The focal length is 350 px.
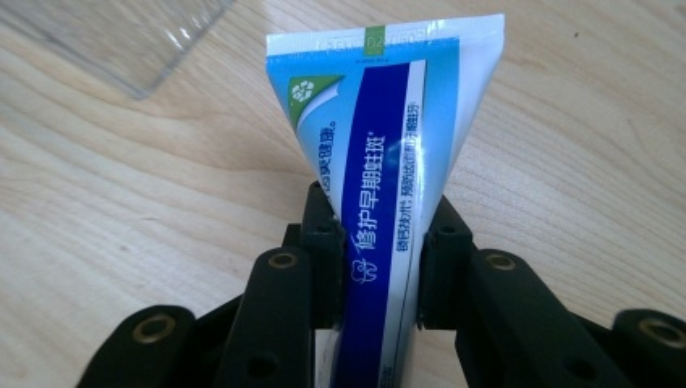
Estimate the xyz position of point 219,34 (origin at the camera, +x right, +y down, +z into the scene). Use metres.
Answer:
(-0.055, -0.071, 0.157)

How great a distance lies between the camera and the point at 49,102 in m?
0.15

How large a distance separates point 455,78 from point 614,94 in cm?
13.0

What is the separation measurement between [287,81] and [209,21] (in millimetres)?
98

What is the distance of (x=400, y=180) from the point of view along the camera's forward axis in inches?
3.13

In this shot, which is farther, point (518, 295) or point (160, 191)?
point (160, 191)

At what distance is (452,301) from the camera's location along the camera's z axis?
0.08 meters

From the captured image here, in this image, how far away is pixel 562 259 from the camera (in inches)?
5.97

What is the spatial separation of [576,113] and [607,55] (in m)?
0.03

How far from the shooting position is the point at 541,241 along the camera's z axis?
15.2 centimetres

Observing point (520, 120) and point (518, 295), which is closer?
point (518, 295)

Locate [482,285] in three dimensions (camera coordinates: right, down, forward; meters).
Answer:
(0.027, 0.017, 0.067)

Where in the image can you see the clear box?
(122, 37)

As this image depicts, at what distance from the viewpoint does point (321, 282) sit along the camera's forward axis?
0.263 ft

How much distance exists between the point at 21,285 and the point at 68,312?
22mm

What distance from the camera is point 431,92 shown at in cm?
7.9

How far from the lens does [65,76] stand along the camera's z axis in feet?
0.50
